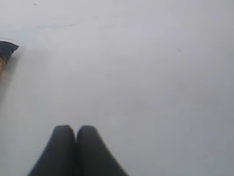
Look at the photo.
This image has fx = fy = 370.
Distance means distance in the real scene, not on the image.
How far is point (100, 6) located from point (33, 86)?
About 18.7cm apart.
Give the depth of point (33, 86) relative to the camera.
Point (33, 86) sits about 39.7cm away.
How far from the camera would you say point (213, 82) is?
The depth is 40.4cm.
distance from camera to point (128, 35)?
Close to 47.0cm.
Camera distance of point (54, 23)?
Around 49.4cm.
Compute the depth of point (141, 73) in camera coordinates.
Roughly 41.5cm.
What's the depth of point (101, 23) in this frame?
Somewhere near 49.2cm.
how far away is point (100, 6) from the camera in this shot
It's roughly 52.8cm from the lens.
